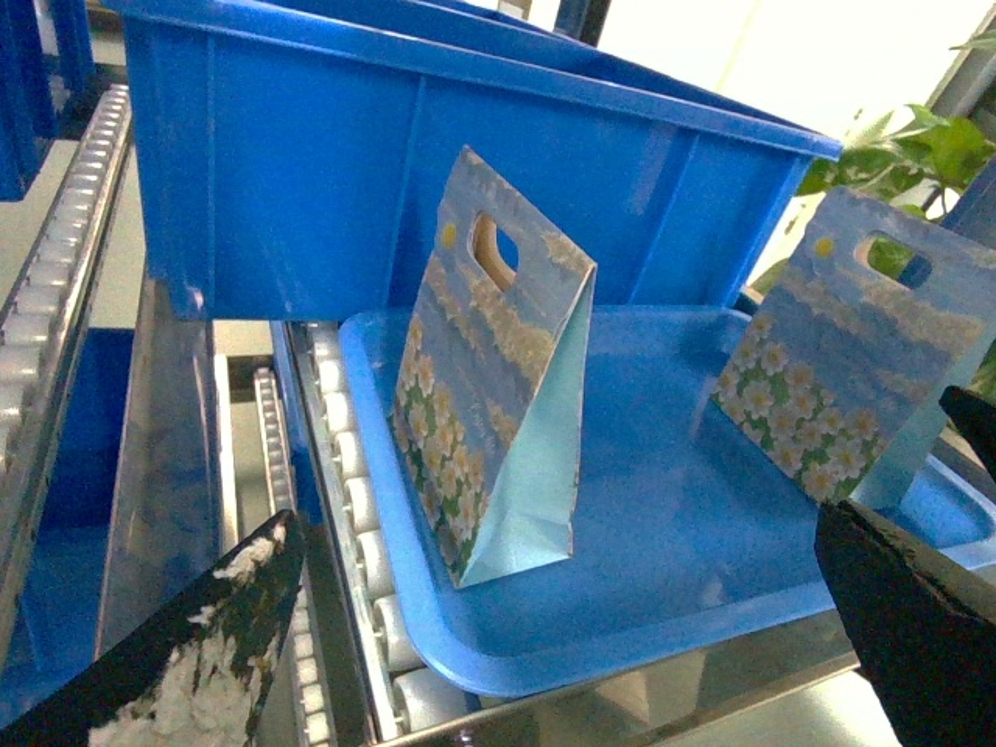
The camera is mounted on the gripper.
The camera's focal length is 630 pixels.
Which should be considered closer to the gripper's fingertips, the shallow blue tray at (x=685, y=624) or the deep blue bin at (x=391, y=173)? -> The shallow blue tray.
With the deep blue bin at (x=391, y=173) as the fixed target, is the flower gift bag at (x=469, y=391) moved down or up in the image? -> Up.
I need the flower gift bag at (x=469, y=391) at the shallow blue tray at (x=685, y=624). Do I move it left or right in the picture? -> Right.
